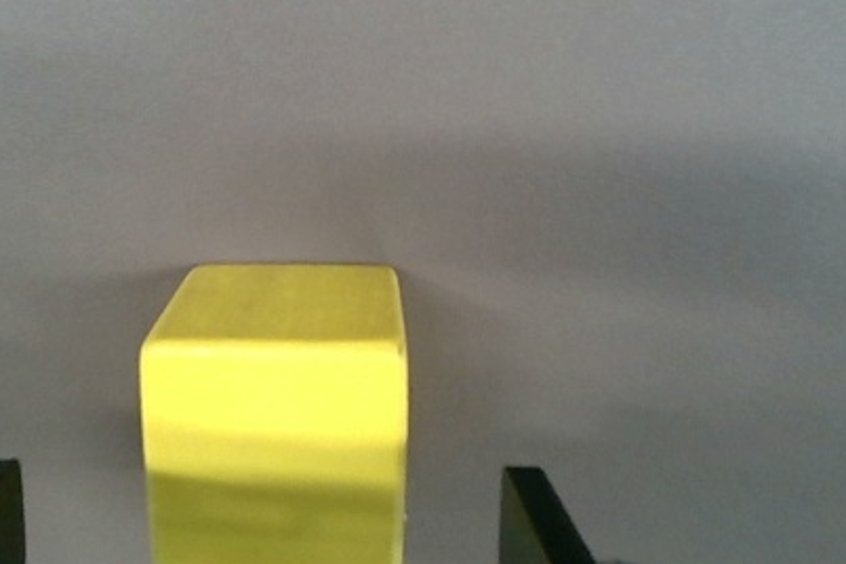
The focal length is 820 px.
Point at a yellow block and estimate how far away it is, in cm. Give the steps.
Location: (272, 419)
Opposite edges: (142, 421), (409, 421)
Size in the image = 409 - 142 = 267 px
True size ~ 5.0 cm
Distance = focal length * true size / size in the image = 820 * 5.0 / 267 = 15.4 cm
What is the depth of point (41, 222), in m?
0.199
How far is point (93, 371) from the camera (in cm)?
20.7
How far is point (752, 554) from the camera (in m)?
0.210
